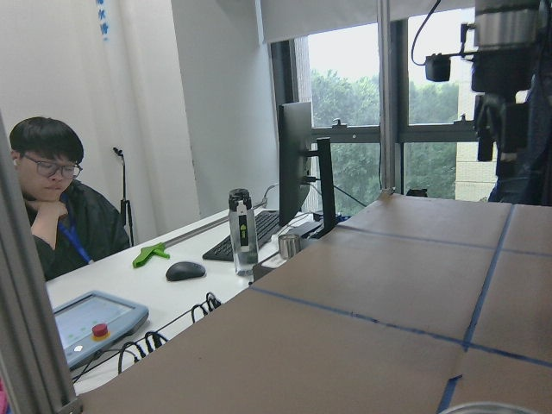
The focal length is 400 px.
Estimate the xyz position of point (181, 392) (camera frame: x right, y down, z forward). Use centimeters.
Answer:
(-12.4, 23.8, 52.3)

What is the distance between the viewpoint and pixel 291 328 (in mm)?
649

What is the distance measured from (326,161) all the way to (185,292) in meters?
0.581

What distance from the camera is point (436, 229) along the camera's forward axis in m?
1.046

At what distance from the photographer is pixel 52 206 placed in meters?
1.284

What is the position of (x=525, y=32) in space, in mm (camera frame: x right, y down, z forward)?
(327, -233, 524)

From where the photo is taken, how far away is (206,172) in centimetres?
254.5

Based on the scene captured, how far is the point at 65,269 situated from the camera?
4.122 ft

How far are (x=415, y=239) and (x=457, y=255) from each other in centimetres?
12.6

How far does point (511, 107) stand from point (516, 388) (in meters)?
0.355

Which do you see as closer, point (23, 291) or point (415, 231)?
point (23, 291)

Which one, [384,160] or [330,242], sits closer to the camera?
[330,242]

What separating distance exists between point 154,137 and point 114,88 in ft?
1.267

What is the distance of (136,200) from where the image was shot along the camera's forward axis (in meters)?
2.699

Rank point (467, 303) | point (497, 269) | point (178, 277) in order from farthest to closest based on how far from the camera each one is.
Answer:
point (178, 277)
point (497, 269)
point (467, 303)

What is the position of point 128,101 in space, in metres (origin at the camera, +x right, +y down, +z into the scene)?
(-0.946, -0.689, 2.558)

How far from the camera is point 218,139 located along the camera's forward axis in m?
2.625

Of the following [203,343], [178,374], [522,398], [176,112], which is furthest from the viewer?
[176,112]

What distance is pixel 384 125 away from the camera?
1.372m

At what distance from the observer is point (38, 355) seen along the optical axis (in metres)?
0.448

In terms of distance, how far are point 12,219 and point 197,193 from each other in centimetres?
208.8

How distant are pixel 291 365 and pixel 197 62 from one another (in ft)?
7.397

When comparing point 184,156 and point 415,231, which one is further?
point 184,156
